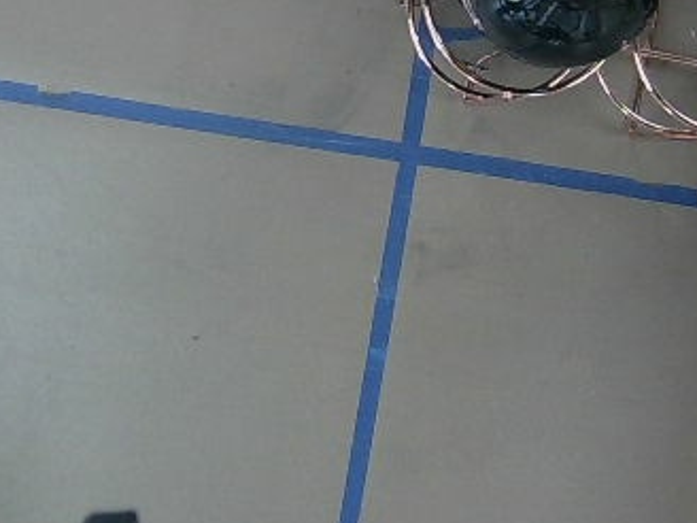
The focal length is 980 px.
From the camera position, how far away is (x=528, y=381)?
518 mm

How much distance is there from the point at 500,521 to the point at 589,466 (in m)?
0.055

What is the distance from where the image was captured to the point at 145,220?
0.501 m

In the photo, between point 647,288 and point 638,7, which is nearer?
point 638,7

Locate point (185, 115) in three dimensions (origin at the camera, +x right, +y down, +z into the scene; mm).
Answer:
(-83, -74, 496)

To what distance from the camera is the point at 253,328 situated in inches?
20.07

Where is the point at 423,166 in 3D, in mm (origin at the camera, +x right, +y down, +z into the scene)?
(39, -49, 502)

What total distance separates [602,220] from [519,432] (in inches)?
4.67

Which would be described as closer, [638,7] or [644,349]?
[638,7]

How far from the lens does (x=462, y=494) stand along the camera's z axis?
0.524m

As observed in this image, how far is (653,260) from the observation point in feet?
1.681

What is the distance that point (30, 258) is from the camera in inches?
19.76

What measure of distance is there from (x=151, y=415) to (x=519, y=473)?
19.2cm

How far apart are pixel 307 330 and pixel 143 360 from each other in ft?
0.277

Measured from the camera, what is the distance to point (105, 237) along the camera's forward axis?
50.2cm

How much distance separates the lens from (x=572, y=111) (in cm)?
50.1

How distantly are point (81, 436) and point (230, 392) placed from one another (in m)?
0.078

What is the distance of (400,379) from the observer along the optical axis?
51.6 cm

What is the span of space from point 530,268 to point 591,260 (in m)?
0.033

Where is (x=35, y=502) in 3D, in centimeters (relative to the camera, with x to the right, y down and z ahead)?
(-15.9, 12.1, 51.7)

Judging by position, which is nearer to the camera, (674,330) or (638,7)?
(638,7)
